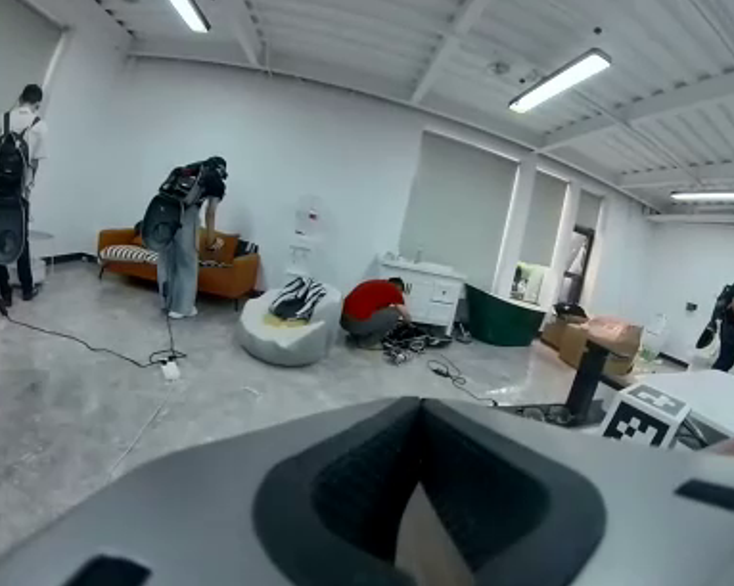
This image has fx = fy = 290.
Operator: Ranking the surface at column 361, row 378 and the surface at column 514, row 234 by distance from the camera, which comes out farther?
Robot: The surface at column 514, row 234
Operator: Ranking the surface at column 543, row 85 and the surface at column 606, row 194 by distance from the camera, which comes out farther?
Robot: The surface at column 606, row 194
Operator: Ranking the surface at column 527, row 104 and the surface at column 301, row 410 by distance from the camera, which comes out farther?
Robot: The surface at column 527, row 104
